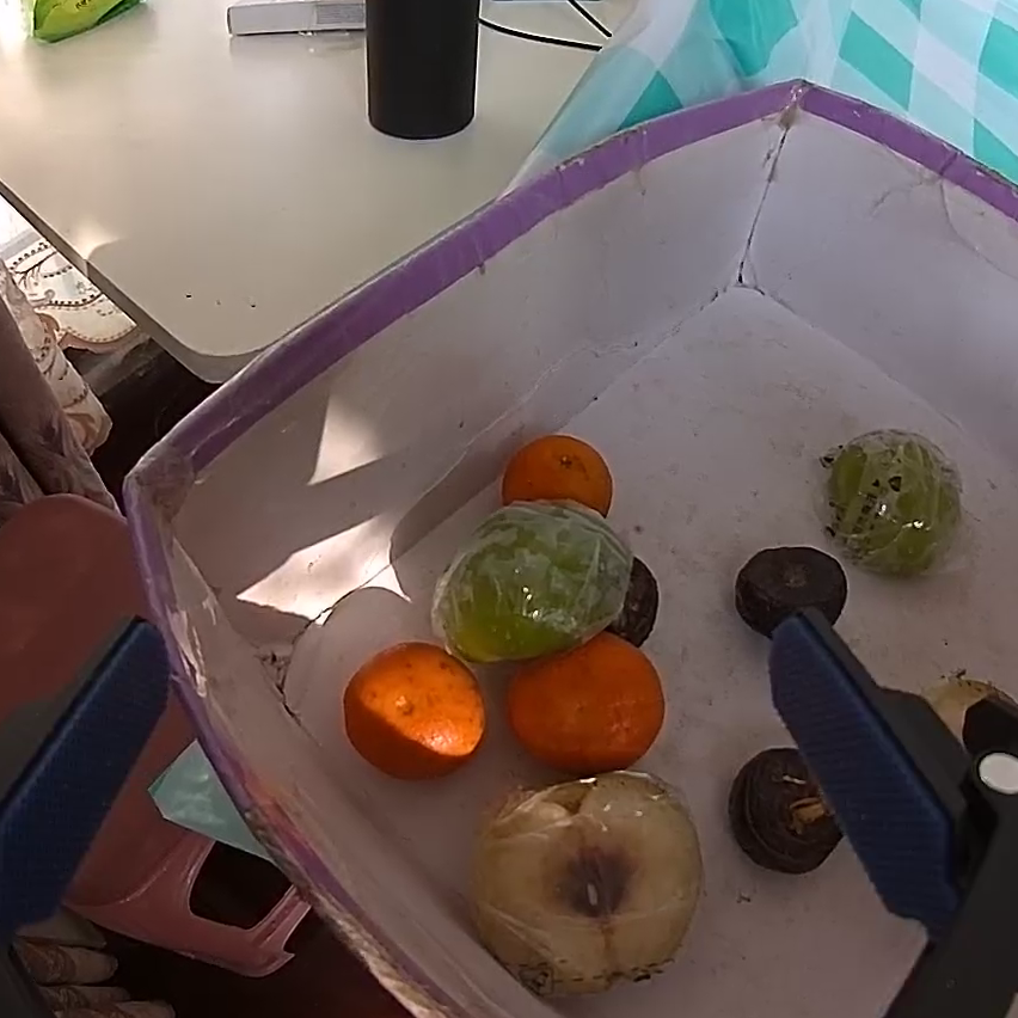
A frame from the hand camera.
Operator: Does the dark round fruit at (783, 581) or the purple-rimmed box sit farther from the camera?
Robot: purple-rimmed box
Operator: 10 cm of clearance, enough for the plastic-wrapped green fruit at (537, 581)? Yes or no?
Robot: yes
